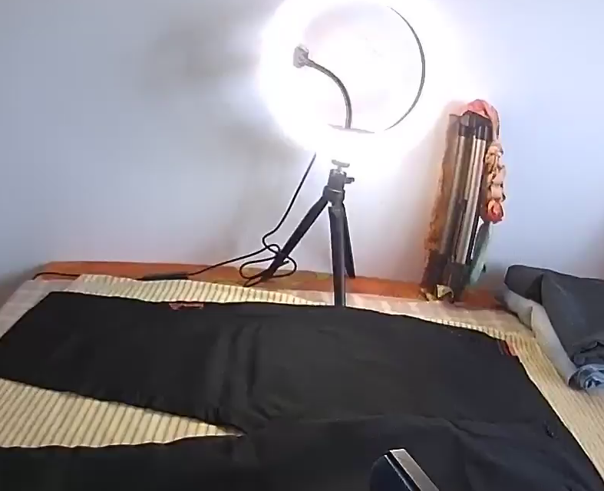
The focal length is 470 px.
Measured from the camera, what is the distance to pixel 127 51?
2.103 feet

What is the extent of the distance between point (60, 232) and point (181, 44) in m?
0.38

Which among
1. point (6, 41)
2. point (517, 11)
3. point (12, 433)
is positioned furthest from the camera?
point (517, 11)

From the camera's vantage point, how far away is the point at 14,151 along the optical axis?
2.182 feet

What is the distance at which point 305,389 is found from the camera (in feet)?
1.56

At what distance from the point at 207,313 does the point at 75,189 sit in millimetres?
322

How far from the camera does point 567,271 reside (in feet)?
2.84

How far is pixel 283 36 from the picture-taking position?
551 mm

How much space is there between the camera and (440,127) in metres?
0.74

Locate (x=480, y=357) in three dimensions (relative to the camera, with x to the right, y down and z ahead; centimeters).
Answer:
(24.4, 13.5, 58.4)

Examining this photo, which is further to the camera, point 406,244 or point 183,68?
point 406,244

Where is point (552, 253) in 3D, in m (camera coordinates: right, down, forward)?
(0.505, -0.003, 0.848)

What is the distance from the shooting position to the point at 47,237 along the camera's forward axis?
724 mm

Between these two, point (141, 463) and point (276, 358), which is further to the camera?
point (276, 358)

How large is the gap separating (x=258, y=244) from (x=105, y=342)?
1.098ft

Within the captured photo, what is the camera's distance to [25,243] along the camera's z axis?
0.72 meters

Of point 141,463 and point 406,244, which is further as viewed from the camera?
point 406,244

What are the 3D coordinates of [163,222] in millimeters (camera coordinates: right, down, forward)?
(-224, -39, 747)

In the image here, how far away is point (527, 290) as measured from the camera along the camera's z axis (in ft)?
2.34

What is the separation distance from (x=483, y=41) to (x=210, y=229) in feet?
1.85

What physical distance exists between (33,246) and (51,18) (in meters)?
0.40

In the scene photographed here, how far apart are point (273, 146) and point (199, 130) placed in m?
0.12

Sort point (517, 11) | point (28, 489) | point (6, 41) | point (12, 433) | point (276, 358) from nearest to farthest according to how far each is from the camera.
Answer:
point (28, 489), point (12, 433), point (276, 358), point (6, 41), point (517, 11)
